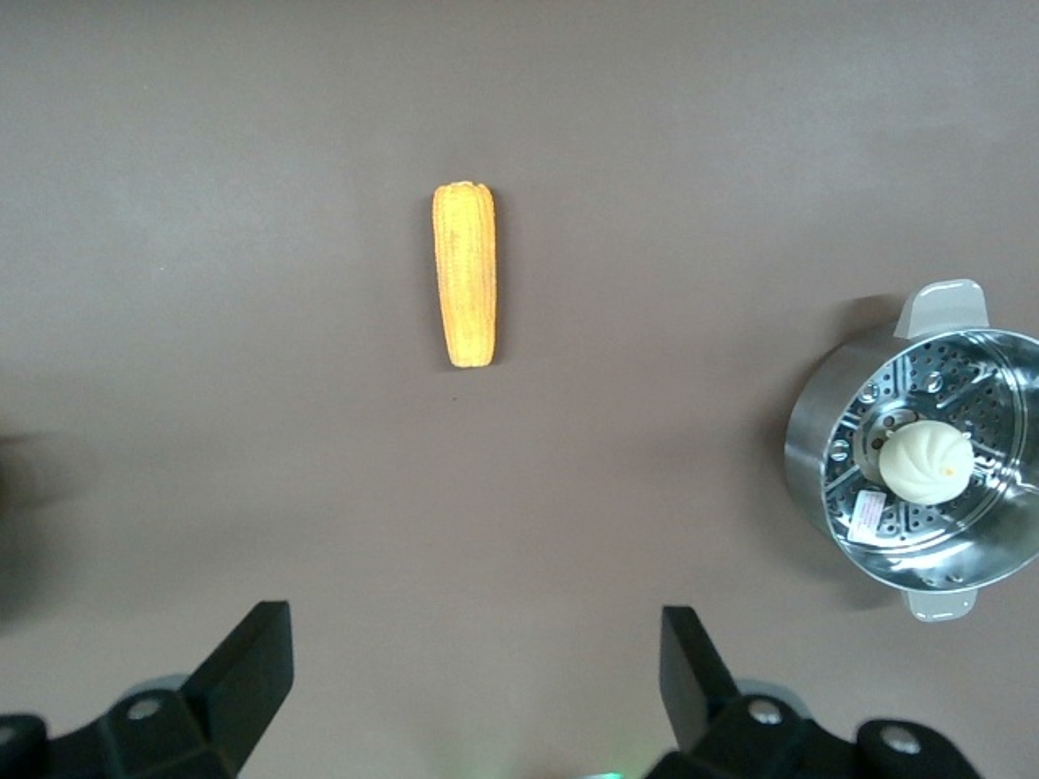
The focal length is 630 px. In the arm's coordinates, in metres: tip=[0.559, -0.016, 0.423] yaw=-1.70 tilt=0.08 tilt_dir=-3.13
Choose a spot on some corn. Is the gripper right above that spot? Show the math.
Corn: at (463, 206)
Spot straight below the gripper: (501, 368)
Error right in the picture ≈ -0.027 m
Error up in the picture ≈ 0.140 m
Picture right, in the arm's axes = (cos(yaw), sin(yaw)) = (cos(-1.70), sin(-1.70)) = (-0.129, -0.992)
Picture up, in the arm's axes = (-sin(yaw), cos(yaw)) = (0.992, -0.129)
Move = error right · picture right + error up · picture up = -0.027 · (-0.129, -0.992) + 0.140 · (0.992, -0.129) = (0.142, 0.009) m
Target = tip + move = (0.559, -0.016) + (0.142, 0.009) = (0.701, -0.007) m
Distance to move = √(0.142² + 0.009²) = 0.142 m
Lined up (within 0.02 m)? 0.142 ≥ 0.02, so no
